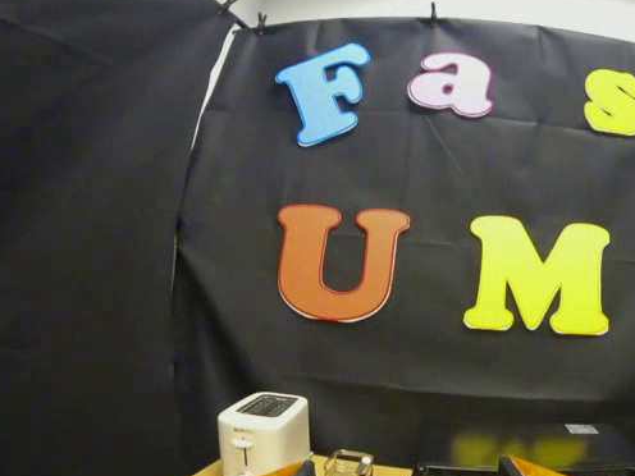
Input: I'd like the distance from the camera to the point at x=225, y=353. In inches, please. Round it. Number only.
Output: 36
Input: Of the point at x=196, y=150 and the point at x=147, y=196, which has the smaller depth?
Output: point at x=147, y=196
Input: From this vantage point, how far off is the point at x=581, y=74? In inches, please. Round it. Number only.
Output: 36
